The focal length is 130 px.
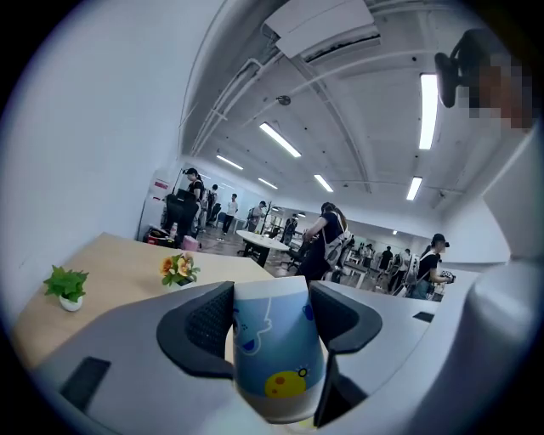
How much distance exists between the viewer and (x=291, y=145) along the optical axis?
270.9cm

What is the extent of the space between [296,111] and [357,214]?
169.05 inches

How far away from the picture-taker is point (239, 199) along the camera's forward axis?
206.53 inches

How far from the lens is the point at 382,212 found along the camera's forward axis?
159.70 inches

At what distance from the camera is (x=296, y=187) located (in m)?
5.869

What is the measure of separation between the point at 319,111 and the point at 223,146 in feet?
12.876

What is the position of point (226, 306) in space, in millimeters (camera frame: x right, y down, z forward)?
(-38, 74, 91)

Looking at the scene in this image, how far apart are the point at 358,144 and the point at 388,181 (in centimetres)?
190.4

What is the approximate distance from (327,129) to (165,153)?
3.542m

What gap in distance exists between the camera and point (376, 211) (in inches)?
165.40

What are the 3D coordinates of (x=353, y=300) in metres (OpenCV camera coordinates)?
(0.051, 0.052, 0.064)

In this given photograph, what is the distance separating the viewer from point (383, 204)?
4.072 meters

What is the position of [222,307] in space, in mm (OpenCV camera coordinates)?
(-40, 72, 86)

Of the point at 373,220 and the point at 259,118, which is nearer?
the point at 259,118

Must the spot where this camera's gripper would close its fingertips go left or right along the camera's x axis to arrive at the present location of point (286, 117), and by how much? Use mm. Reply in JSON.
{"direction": "right", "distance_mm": 336}

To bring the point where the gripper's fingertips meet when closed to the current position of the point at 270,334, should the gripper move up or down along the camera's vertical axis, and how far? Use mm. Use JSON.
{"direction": "down", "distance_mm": 34}

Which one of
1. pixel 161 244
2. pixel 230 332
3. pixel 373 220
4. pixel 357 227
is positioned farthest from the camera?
pixel 357 227

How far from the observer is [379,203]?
4172 millimetres

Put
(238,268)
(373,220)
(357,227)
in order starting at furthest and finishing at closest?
(357,227)
(373,220)
(238,268)

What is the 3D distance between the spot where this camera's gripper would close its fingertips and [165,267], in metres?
0.387

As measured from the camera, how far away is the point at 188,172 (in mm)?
2185

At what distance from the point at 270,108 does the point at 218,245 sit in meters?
3.860

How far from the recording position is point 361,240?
4.905 meters

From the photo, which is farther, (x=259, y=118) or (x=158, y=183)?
(x=259, y=118)

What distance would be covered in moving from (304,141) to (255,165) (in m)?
2.595

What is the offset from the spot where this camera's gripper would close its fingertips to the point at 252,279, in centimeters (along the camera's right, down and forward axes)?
(-12.0, 30.2, 57.0)

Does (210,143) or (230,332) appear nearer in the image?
(230,332)
